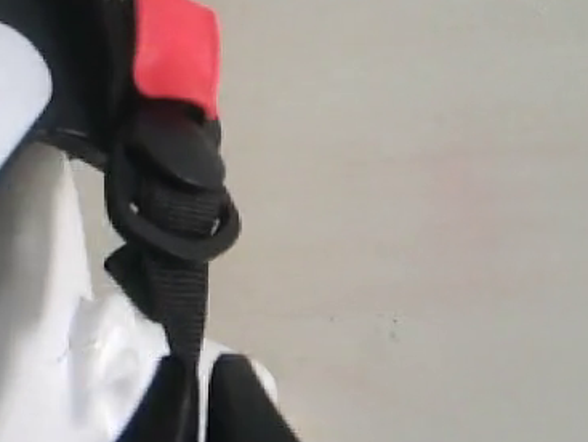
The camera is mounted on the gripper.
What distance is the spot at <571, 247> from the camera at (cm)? The depth is 45.7 cm.
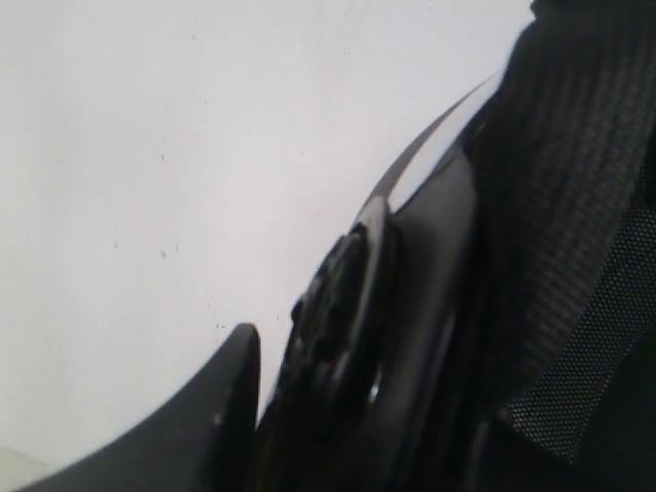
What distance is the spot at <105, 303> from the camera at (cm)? The depth is 76.6 cm.
